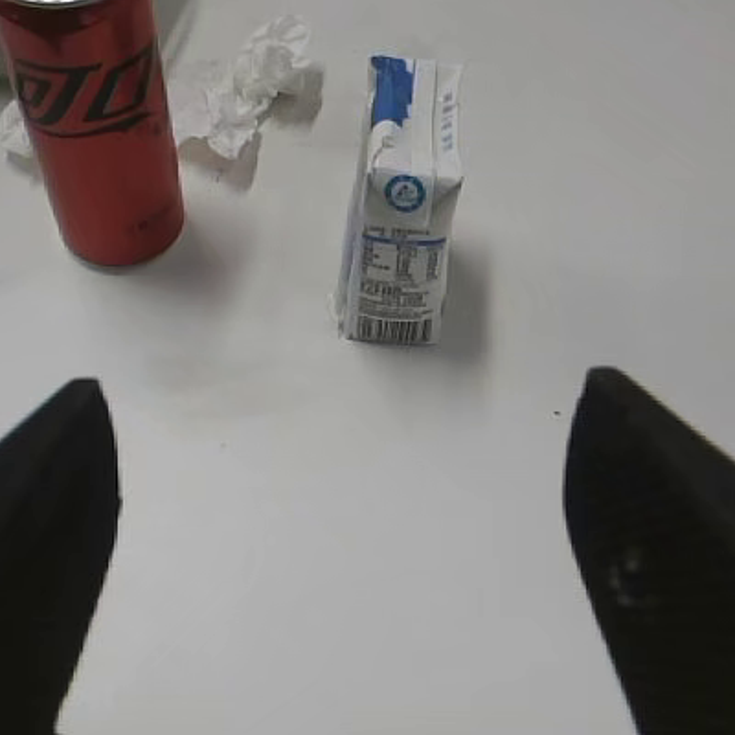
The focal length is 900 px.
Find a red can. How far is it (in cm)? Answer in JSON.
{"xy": [87, 94], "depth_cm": 31.7}
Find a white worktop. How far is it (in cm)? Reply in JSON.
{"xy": [721, 166], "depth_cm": 45.6}
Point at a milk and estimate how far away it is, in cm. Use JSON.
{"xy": [403, 204], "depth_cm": 31.1}
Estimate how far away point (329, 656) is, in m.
0.301
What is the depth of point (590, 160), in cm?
45.4
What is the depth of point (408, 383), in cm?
36.8
